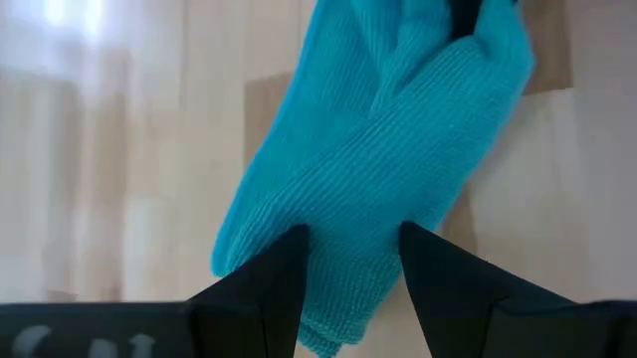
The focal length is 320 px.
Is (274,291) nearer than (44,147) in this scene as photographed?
Yes

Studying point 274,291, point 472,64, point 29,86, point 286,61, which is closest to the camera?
point 274,291

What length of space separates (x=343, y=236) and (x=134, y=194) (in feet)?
0.49

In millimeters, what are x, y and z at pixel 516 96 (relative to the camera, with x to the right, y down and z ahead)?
(67, -29, 109)

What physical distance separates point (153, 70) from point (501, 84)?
0.630 ft

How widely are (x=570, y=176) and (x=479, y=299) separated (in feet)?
0.24

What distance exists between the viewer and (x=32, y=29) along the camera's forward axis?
0.891 feet

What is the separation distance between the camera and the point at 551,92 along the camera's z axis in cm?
10.9

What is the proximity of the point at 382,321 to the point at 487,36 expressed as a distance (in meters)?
0.11

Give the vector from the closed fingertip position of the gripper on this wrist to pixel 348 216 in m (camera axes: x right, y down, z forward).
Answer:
(-0.001, -0.008, -0.003)

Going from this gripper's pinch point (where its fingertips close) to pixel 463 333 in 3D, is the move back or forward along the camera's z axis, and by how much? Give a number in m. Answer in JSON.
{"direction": "back", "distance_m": 0.043}

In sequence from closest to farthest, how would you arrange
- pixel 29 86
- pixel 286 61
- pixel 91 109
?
pixel 286 61
pixel 91 109
pixel 29 86

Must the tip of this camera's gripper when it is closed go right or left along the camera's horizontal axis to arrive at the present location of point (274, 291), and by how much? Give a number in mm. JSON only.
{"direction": "left", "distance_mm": 20}

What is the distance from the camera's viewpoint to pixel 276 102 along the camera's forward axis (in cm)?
15.7

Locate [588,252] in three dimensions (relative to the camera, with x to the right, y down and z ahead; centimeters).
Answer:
(8.5, 2.2, 10.1)

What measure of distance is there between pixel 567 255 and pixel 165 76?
8.47 inches

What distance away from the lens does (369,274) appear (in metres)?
0.11

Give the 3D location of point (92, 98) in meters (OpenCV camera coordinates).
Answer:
(-0.162, -0.059, 0.225)

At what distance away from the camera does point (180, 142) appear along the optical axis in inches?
7.20

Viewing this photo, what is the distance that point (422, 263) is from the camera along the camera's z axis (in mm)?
86

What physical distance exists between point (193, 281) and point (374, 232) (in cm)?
11.1

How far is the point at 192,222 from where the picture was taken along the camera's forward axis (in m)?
0.17

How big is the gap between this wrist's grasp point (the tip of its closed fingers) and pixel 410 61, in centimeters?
6.7

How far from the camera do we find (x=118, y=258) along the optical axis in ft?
0.64

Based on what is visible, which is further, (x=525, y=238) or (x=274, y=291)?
(x=525, y=238)

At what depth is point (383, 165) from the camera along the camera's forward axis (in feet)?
0.35
